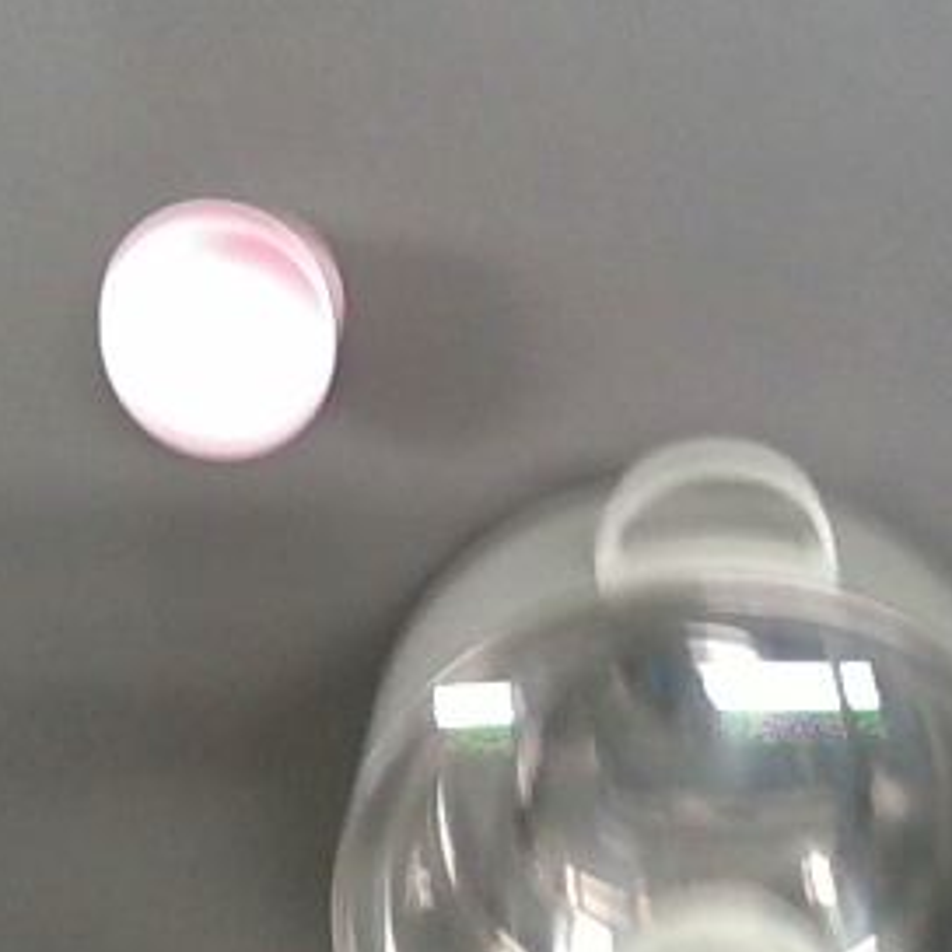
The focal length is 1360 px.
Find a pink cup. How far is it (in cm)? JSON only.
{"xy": [225, 334], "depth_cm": 44.6}
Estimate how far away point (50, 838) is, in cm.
58.8
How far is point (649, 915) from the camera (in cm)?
40.6
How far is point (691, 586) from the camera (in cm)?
40.1
